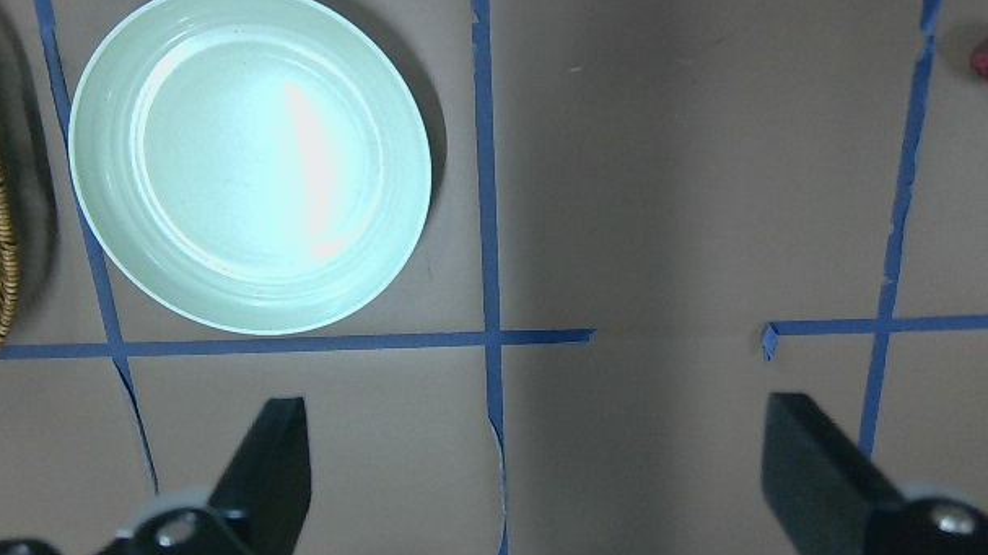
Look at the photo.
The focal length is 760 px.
To reach the plate seen at x=251, y=158, the hand has to go left.
Looking through the wrist camera, the vertical separation between the gripper's forward line and the plate seen at x=251, y=158 is twenty millimetres up.
In the pointing direction, the distance still to close between the jaws and the plate seen at x=251, y=158 is two hundred eighty-one millimetres.
